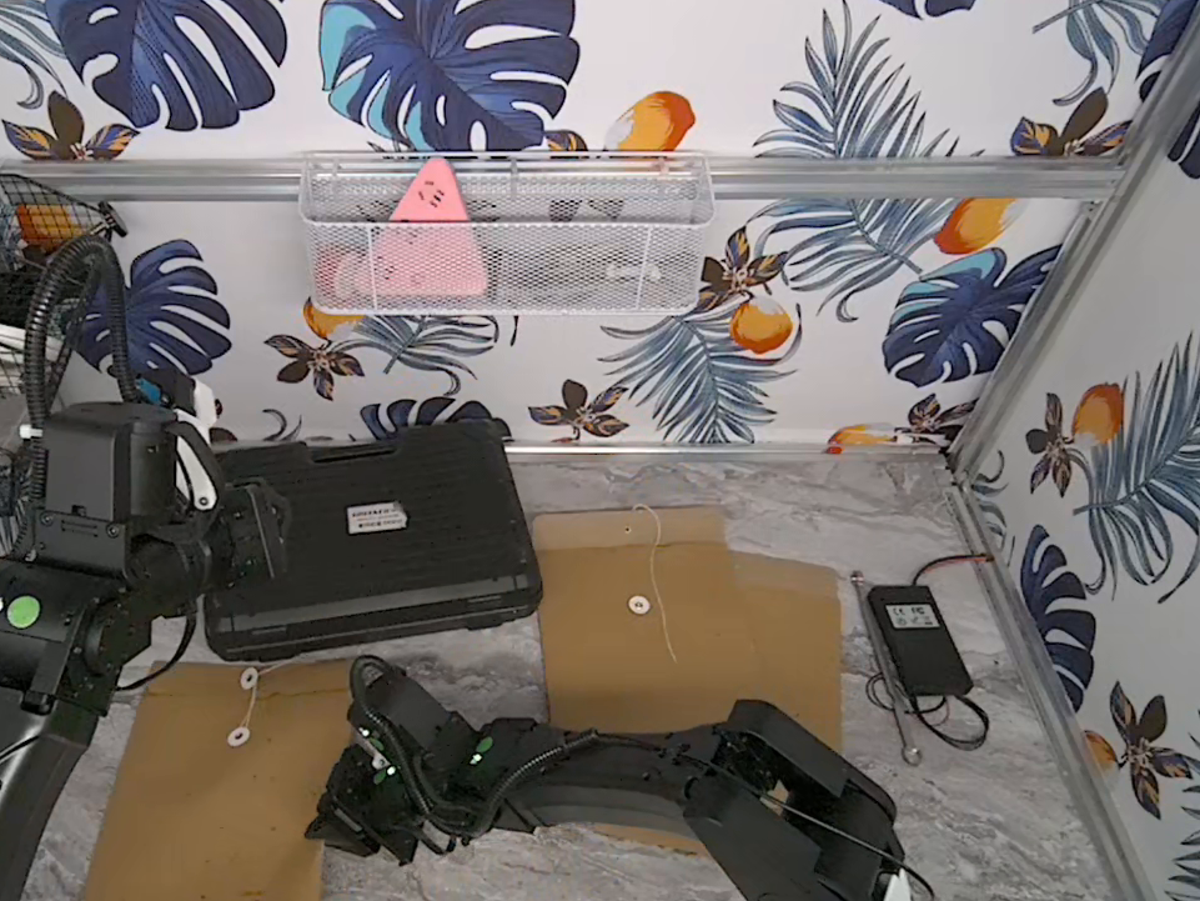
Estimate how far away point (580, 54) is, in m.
0.873
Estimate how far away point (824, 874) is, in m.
0.531
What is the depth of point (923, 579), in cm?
110.1
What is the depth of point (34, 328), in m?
0.453
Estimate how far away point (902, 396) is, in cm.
122.2
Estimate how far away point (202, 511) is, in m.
0.595
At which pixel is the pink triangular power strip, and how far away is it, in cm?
(427, 248), 93.0 cm
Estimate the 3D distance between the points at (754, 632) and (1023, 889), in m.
0.349
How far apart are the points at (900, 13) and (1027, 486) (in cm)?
58.6
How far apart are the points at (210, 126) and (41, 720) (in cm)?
71.6
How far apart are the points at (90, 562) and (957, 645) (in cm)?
91.8
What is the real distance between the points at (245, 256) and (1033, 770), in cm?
100.9
